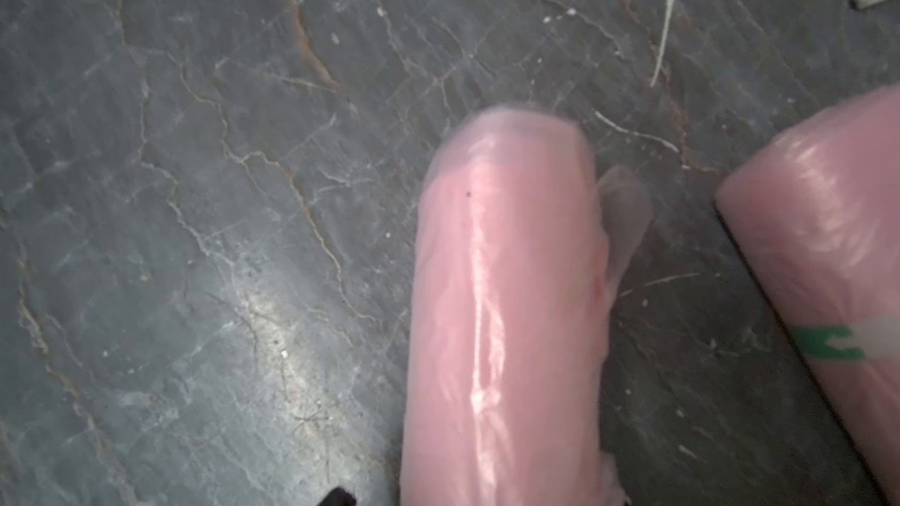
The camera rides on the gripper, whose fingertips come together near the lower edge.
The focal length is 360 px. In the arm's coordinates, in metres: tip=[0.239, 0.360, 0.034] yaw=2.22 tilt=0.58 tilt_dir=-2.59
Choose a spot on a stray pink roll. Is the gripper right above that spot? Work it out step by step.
Stray pink roll: at (860, 213)
Going straight down, the gripper lands at: (475, 473)
Gap right in the picture ≈ 0.093 m
Gap up in the picture ≈ 0.070 m
Picture right, in the arm's axes = (cos(yaw), sin(yaw)) = (cos(2.22), sin(2.22)) = (-0.605, 0.797)
Picture up, in the arm's axes = (-sin(yaw), cos(yaw)) = (-0.797, -0.605)
Move = gap right × picture right + gap up × picture up = 0.093 × (-0.605, 0.797) + 0.070 × (-0.797, -0.605) = (-0.112, 0.032) m
Target = tip + move = (0.239, 0.360) + (-0.112, 0.032) = (0.127, 0.392) m
Distance to move = √((-0.112)² + 0.032²) = 0.116 m
Lined up (within 0.02 m)? 0.116 ≥ 0.02, so no
